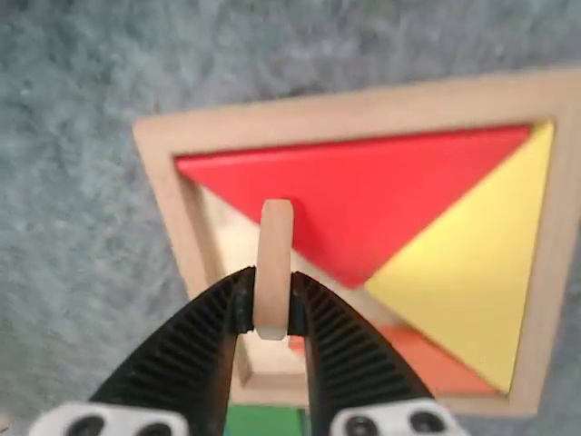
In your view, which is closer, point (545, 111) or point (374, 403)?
point (374, 403)

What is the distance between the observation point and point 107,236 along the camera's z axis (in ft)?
0.52

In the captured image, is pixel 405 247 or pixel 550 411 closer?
pixel 405 247

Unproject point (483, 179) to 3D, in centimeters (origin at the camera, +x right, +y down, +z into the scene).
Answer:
(5.8, -1.0, 12.3)

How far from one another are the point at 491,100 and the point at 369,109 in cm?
3.2

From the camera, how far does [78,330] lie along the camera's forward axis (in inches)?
7.41

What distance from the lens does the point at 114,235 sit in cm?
15.9

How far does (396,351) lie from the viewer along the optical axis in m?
0.09

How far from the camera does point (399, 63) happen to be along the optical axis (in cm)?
11.5

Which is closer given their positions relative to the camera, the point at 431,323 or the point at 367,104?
the point at 367,104

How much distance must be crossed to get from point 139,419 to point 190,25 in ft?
0.33

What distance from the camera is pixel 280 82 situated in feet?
0.41

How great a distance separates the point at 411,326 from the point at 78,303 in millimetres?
140

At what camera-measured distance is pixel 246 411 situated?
7.87 inches

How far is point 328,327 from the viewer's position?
103mm

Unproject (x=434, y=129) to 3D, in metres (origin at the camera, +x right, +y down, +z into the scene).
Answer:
(0.042, -0.024, 0.118)

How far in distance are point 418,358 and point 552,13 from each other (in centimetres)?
12.3

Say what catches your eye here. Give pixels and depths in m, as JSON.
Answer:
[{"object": "red triangle", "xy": [354, 186], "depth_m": 0.129}, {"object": "yellow triangle", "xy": [463, 246], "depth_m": 0.135}]
